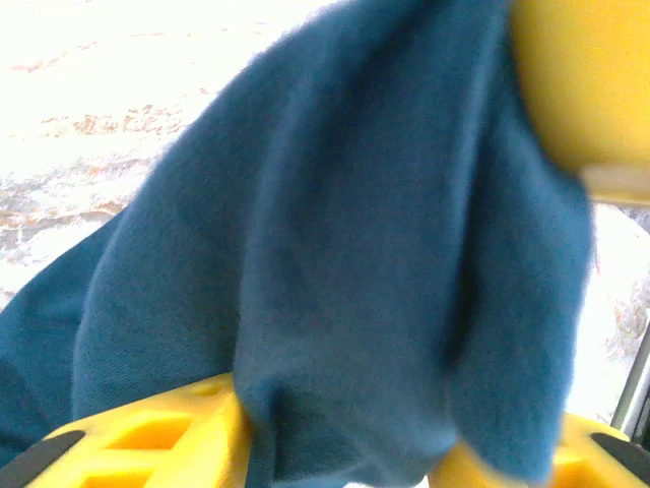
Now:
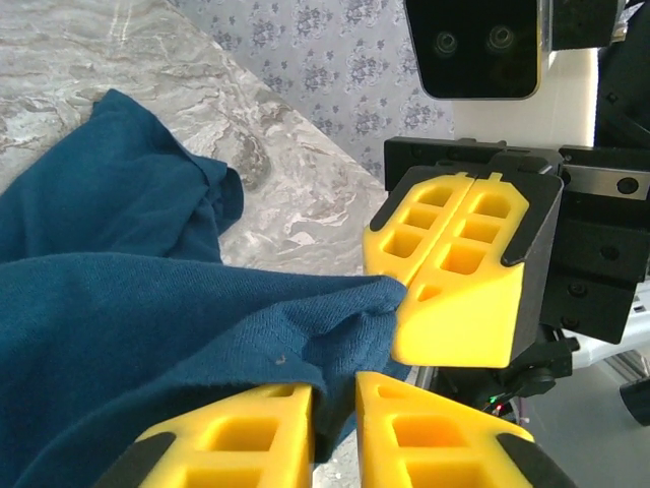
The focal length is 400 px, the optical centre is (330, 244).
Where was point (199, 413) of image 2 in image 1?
on the gripper
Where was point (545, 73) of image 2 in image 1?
out of view
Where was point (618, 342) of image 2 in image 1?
out of view
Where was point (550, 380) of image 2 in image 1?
out of view
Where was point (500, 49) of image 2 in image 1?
out of view
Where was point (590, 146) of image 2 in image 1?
out of view
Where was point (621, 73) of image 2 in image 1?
out of view
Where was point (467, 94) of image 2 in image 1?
out of view
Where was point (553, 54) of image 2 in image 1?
out of view
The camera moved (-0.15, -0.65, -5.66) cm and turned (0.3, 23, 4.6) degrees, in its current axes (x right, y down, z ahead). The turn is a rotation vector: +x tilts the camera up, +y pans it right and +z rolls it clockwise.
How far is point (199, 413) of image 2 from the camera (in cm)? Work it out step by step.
Same point in image 1: it moves with the camera, so can't triangulate
Estimated depth ≈ 7.0 cm
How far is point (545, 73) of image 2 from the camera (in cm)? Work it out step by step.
Same point in image 1: out of view, so can't triangulate
Estimated depth ≈ 13.1 cm
